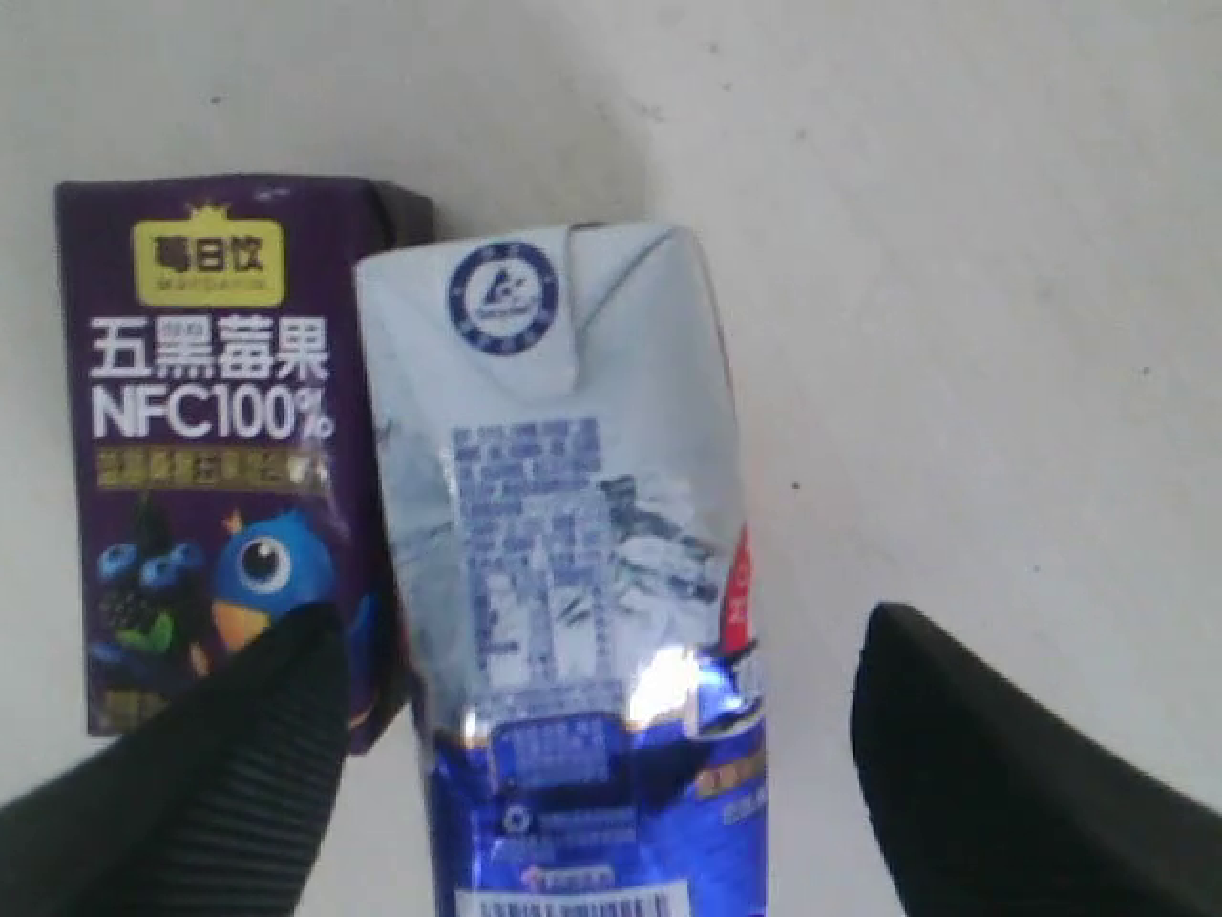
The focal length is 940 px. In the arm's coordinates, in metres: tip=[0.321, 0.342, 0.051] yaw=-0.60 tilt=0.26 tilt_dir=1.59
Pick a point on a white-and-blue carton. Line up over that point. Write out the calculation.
White-and-blue carton: pixel (564, 575)
Spot straight below the gripper: (605, 658)
Offset right in the image ≈ -0.005 m
Offset up in the image ≈ 0.011 m
Image right, in the arm's axes = (cos(yaw), sin(yaw)) = (cos(-0.60), sin(-0.60)) = (0.825, -0.565)
Image up, in the arm's axes = (-sin(yaw), cos(yaw)) = (0.565, 0.825)
Move = offset right × image right + offset up × image up = -0.005 × (0.825, -0.565) + 0.011 × (0.565, 0.825) = (0.002, 0.012) m
Target = tip + move = (0.321, 0.342) + (0.002, 0.012) = (0.323, 0.354) m
Length of the move = √(0.002² + 0.012²) = 0.012 m
Lined up already (within 0.02 m)? 0.012 < 0.02, so yes
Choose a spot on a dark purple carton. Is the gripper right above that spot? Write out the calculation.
Dark purple carton: pixel (201, 440)
Spot straight below the gripper: (605, 658)
Offset right in the image ≈ -0.063 m
Offset up in the image ≈ 0.023 m
Image right, in the arm's axes = (cos(yaw), sin(yaw)) = (cos(-0.60), sin(-0.60)) = (0.825, -0.565)
Image up, in the arm's axes = (-sin(yaw), cos(yaw)) = (0.565, 0.825)
Move = offset right × image right + offset up × image up = -0.063 × (0.825, -0.565) + 0.023 × (0.565, 0.825) = (-0.039, 0.055) m
Target = tip + move = (0.321, 0.342) + (-0.039, 0.055) = (0.282, 0.397) m
Length of the move = √((-0.039)² + 0.055²) = 0.067 m
Lined up (within 0.02 m)? 0.067 ≥ 0.02, so no
